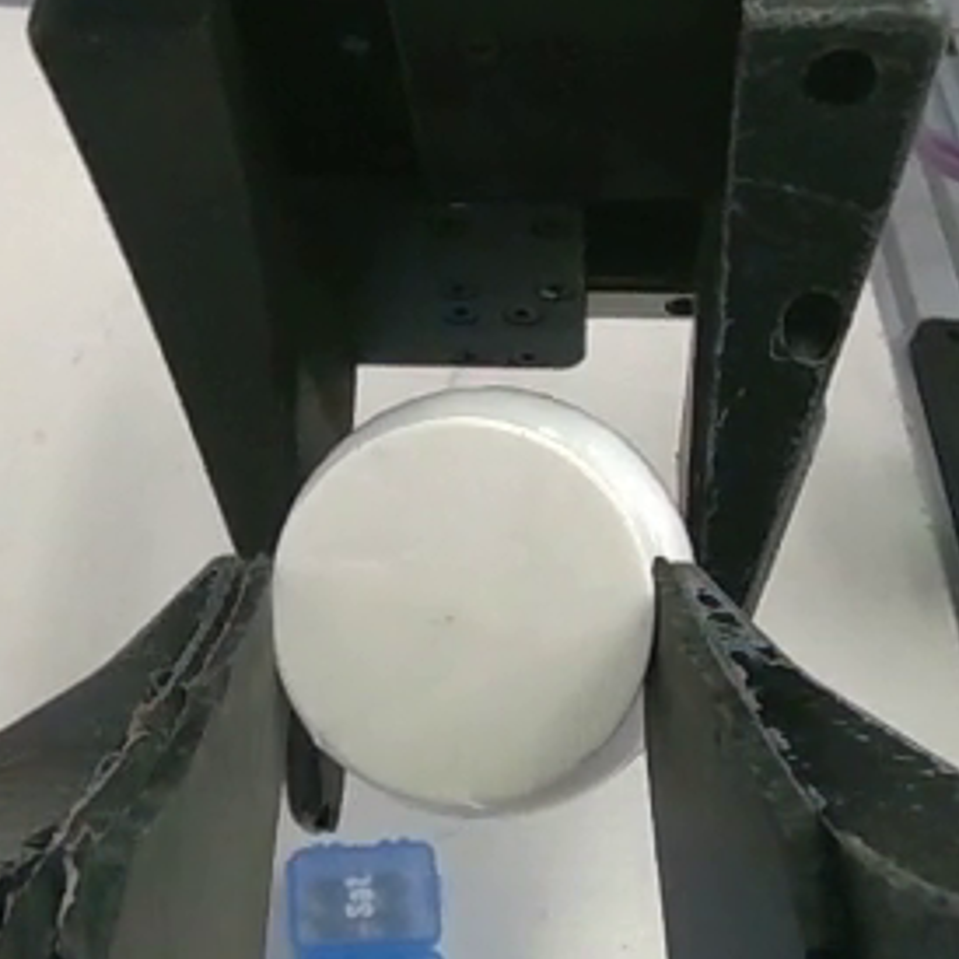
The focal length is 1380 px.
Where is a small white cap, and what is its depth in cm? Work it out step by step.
Pixel: (463, 561)
Edge pixels: (419, 799), (524, 393)
Apparent size = √((524 - 419)² + (799 - 393)²) = 419 px
Real size ≈ 4.2 cm
Distance = focal length · real size / apparent size = 1380 · 4.2 / 419 = 13.8 cm
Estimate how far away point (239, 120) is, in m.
0.149
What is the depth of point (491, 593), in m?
0.136
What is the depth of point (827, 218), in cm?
14.8
